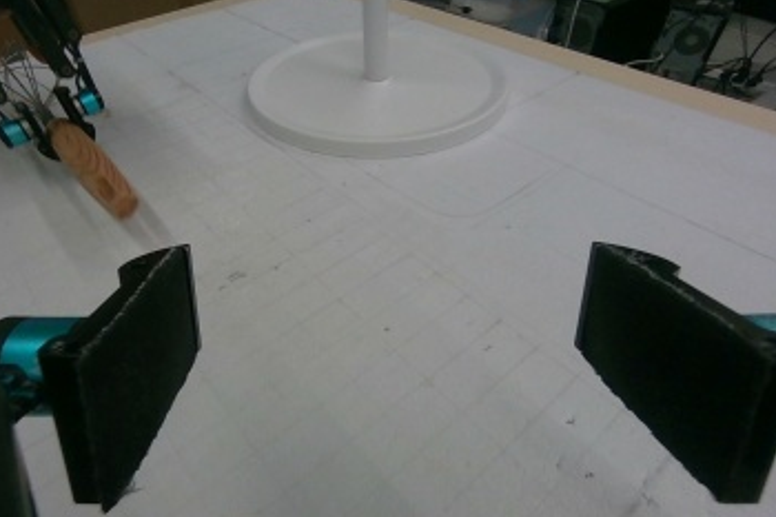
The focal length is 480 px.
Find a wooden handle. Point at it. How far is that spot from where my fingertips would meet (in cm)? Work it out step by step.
Where the fingertips would meet: pixel (374, 278), depth: about 11.2 cm
Wooden handle: pixel (83, 156), depth: about 28.8 cm
Forward = object depth - fingertip depth = 28.8 - 11.2 = 17.6 cm
Right of the fingertips: about -16.1 cm
Down from the fingertips: about -6.3 cm
Total distance = sqrt(forward^2 + right^2 + down^2) = sqrt(17.6^2 + (-16.1)^2 + (-6.3)^2) = 24.7 cm
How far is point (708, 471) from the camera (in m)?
0.07
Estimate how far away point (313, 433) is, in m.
0.18
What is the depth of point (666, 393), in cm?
7.9
